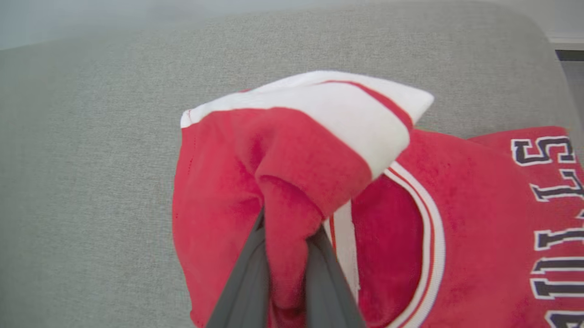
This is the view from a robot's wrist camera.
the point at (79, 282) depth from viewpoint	0.186 metres.
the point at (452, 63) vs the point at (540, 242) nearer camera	The point at (540, 242).
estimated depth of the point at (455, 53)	0.218 metres.
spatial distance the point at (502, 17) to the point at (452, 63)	0.106 metres.
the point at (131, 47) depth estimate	0.274 metres.
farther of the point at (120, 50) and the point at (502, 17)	The point at (120, 50).
